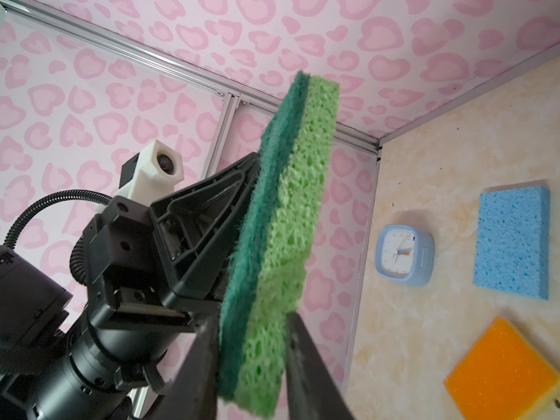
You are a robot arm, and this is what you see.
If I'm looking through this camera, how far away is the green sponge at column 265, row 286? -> 9.6 cm
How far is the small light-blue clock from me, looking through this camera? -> 48.3 cm
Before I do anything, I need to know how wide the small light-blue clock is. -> 9.4 cm
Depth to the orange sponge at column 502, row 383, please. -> 30.8 cm
